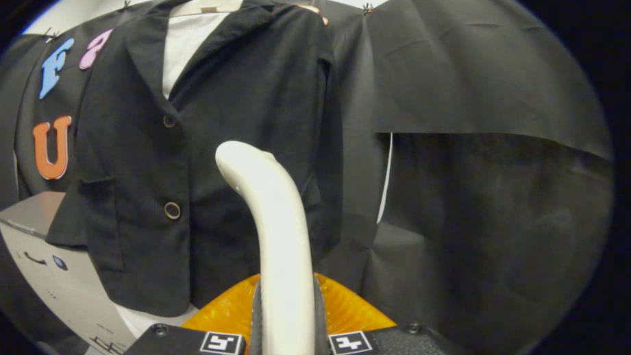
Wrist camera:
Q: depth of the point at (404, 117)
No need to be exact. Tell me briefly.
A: The depth is 26 in.
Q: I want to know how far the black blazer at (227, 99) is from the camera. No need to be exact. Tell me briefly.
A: Around 10 in.
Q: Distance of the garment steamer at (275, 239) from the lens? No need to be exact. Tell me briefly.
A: About 4 in from the camera.
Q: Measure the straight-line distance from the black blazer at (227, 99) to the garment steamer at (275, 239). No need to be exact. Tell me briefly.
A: roughly 9 in
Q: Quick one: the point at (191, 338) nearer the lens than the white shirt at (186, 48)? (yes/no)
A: Yes
